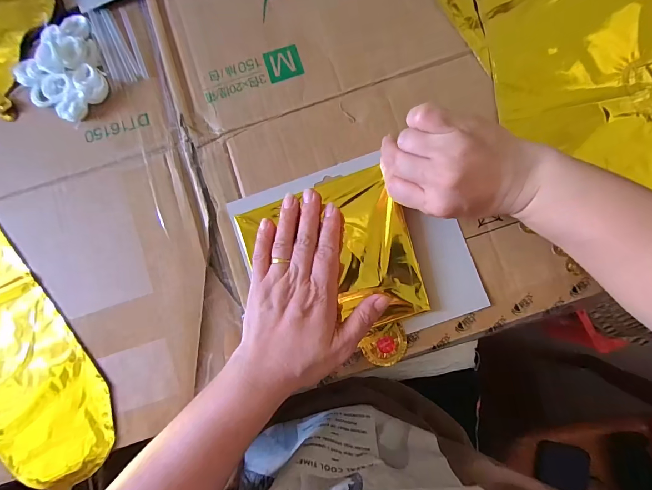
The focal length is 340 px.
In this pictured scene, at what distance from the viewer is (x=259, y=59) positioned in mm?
336

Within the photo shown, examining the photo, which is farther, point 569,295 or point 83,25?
point 83,25

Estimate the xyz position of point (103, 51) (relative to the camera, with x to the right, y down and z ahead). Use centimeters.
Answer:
(-22.0, -19.1, 34.4)

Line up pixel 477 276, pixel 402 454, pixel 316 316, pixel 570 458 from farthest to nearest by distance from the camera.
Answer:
pixel 570 458, pixel 402 454, pixel 477 276, pixel 316 316

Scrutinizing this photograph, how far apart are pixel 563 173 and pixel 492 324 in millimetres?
135

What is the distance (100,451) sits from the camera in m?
0.299

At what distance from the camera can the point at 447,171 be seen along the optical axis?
236mm

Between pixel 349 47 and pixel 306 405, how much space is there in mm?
398

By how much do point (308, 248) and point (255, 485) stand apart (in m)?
0.225

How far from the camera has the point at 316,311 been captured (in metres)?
0.269

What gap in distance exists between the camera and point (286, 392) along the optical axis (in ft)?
0.844

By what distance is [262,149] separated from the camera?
12.62 inches

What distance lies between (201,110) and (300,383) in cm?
26.8

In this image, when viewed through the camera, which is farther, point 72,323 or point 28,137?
point 28,137

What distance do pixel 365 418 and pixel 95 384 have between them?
263 millimetres

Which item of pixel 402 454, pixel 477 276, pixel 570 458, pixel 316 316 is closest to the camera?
pixel 316 316

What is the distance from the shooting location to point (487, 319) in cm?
29.3

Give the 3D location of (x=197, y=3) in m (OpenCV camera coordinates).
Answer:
(-0.128, -0.243, 0.348)

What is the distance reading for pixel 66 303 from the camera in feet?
1.047

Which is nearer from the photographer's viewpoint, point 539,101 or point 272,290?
point 272,290

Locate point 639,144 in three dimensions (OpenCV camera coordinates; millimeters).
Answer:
(279, -89, 295)

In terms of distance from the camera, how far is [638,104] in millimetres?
301

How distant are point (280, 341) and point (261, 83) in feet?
0.793
